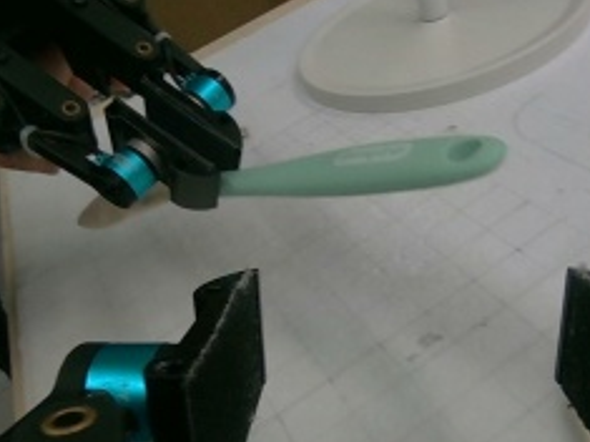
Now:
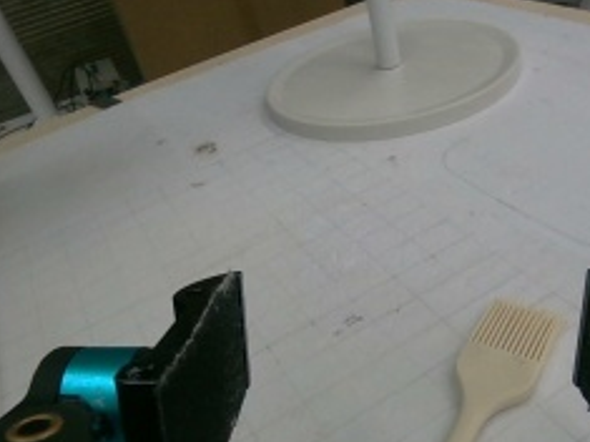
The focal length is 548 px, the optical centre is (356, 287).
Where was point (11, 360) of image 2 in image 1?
hidden
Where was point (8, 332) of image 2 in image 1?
[42, 369]
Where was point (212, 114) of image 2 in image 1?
[240, 94]
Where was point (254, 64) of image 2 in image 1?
[281, 31]
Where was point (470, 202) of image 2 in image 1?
[556, 175]
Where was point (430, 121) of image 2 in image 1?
[493, 78]
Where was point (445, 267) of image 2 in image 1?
[537, 263]
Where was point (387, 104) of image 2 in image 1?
[439, 62]
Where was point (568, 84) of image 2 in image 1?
out of view
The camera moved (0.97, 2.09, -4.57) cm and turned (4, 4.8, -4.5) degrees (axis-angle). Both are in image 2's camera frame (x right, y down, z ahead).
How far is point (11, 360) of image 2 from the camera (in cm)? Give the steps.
Match in image 1: hidden, so can't triangulate
Depth ≈ 28.0 cm
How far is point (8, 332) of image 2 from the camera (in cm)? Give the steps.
Match in image 1: (42, 369)
Lens distortion: small
Without the rotation = (42, 369) rotated by (-4, -4.8, 4.5) degrees = (-34, 386)
Parallax in y = 386 - 332 = 54 px
Pixels from centre = 386 - 287 = 99 px
Depth = (focal length × move down - pixels from centre × move ahead) / parallax = (548 × 2.09 - 99 × (-4.57)) / 54 = (1145.32 - (-452.43)) / 54 = 1597.75 / 54 = 29.6 cm
